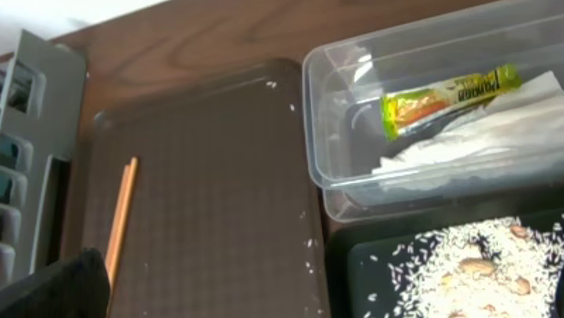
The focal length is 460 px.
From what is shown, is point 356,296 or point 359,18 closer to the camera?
point 356,296

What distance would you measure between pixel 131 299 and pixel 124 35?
0.356m

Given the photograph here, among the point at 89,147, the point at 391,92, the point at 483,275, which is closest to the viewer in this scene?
the point at 483,275

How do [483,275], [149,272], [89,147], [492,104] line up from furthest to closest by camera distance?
[89,147], [149,272], [492,104], [483,275]

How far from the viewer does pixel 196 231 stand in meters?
0.496

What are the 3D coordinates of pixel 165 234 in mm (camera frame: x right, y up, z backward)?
(-122, -79, -509)

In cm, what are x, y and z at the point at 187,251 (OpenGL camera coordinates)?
(-9.5, -9.4, -49.2)

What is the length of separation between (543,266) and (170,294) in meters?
0.348

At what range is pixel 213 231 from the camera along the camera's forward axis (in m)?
0.488

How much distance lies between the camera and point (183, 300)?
0.474 metres

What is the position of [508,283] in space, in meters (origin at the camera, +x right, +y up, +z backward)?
(0.185, -0.101, -0.362)

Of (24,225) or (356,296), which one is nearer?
(356,296)

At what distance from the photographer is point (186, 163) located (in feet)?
1.737

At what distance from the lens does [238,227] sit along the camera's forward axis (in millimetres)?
478

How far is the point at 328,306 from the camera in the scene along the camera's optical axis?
40.7cm

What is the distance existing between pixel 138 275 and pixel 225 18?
32.2cm

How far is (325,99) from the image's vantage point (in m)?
0.410

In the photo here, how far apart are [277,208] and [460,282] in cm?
18.6

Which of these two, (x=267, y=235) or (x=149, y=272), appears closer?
(x=267, y=235)

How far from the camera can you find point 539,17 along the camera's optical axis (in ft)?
1.171

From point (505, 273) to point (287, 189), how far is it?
21.6 cm

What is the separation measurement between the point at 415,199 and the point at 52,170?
1.384ft

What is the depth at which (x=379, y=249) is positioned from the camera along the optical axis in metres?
0.415
